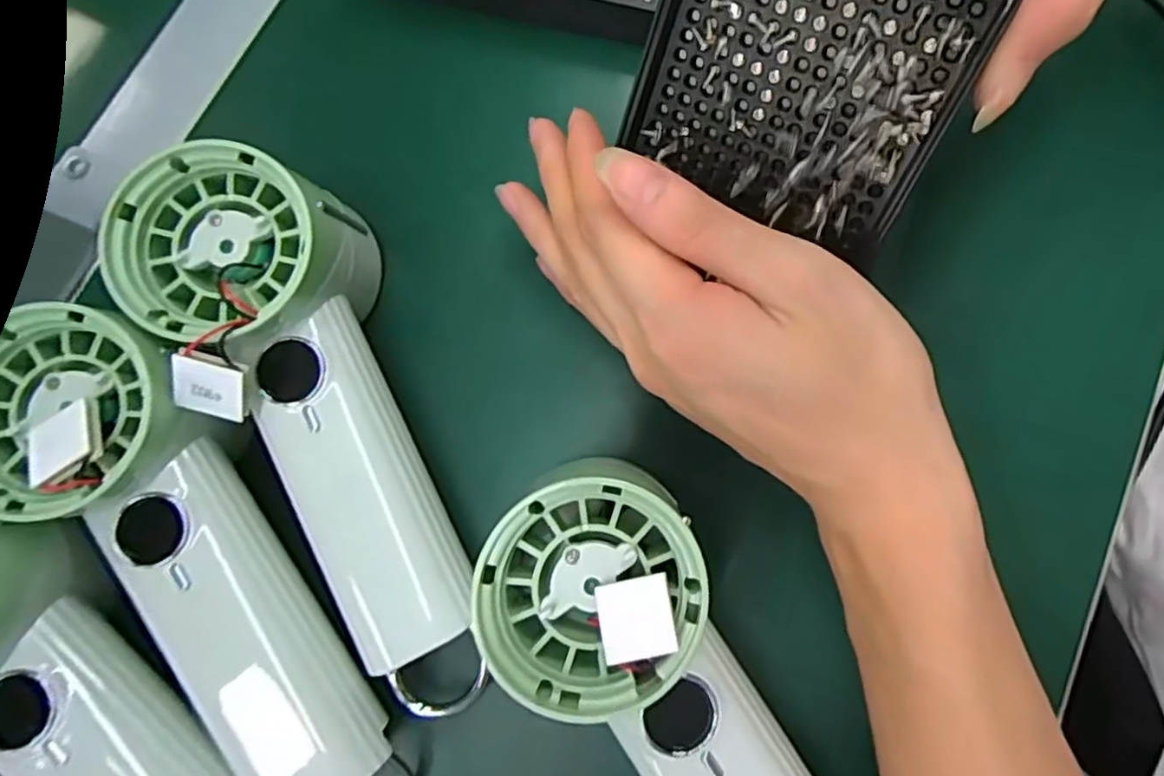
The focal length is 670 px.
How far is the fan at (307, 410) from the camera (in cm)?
23.2
